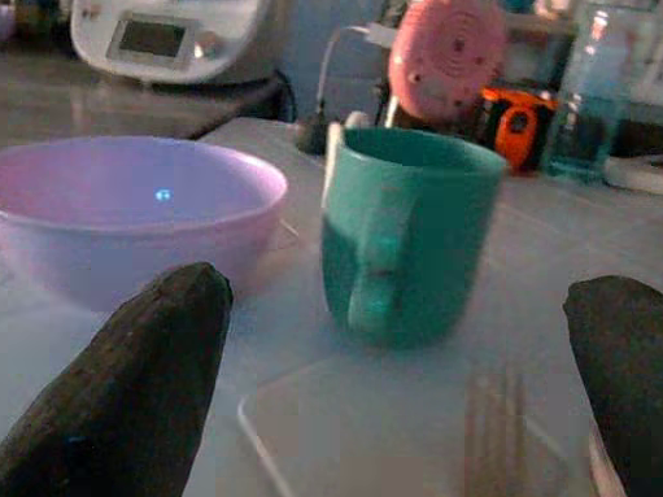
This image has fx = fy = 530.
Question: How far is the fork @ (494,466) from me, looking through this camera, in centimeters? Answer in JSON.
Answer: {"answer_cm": 19.2}

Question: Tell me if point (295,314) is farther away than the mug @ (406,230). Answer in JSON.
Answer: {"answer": true}

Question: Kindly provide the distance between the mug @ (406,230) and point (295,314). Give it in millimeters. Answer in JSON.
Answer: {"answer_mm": 90}

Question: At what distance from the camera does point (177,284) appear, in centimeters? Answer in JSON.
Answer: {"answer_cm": 8.4}

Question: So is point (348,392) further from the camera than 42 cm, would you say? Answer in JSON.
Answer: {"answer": false}

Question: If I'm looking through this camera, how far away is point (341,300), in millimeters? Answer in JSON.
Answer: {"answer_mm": 238}

